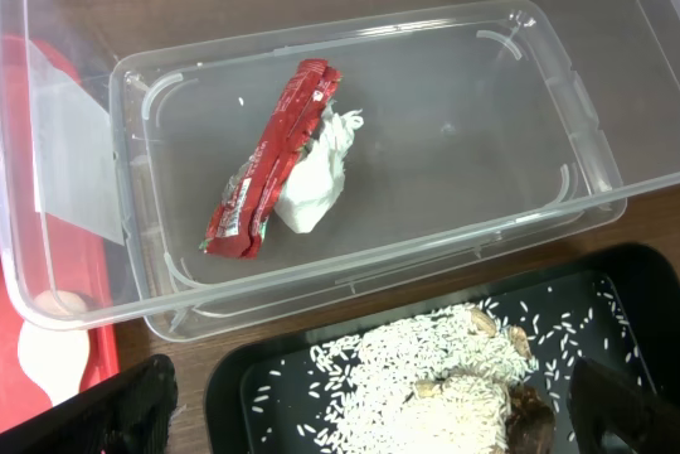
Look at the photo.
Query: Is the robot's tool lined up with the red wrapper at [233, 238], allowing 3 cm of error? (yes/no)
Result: no
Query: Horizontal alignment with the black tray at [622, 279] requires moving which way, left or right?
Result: Right, I think.
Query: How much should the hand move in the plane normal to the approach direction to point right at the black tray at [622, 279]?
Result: Go 6.4 in right and 2.7 in down.
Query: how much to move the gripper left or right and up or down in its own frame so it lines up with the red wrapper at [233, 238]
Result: It's 2.8 in left and 0.8 in down.
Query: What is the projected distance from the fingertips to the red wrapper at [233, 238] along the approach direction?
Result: 4.5 in forward.
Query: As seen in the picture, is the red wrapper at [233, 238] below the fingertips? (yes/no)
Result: No.
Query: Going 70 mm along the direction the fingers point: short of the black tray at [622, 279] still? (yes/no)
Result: yes
